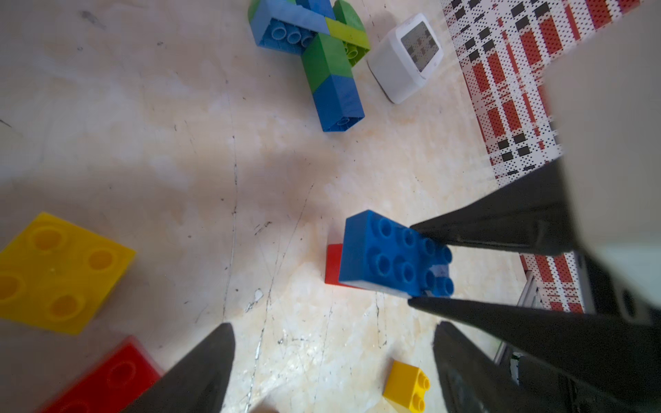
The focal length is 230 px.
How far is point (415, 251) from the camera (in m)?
0.12
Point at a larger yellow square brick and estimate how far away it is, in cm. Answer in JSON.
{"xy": [63, 267], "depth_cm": 8.4}
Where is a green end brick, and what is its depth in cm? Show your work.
Location: (324, 55)
Edge pixels: (304, 67), (345, 53)
Size in the image = sqrt((345 - 304)**2 + (67 - 53)**2) = 43 px
True size ~ 4.3 cm
Depth = focal length * true size / size in the image = 230 * 4.3 / 43 = 23.0 cm
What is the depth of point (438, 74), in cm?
47.3
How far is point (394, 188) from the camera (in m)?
0.29
